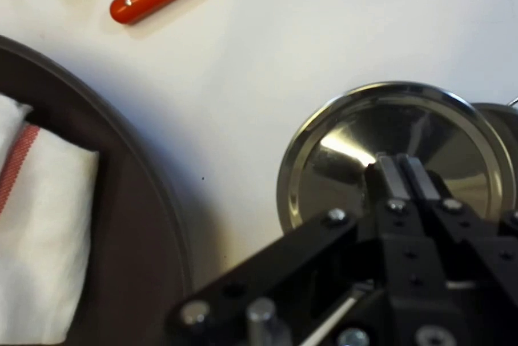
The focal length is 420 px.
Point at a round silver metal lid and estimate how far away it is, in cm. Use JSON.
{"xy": [392, 118], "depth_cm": 17.9}
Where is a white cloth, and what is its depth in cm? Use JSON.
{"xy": [29, 245], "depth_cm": 28.2}
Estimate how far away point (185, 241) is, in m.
0.248
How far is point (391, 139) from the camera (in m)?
0.181
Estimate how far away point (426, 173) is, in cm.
15.7
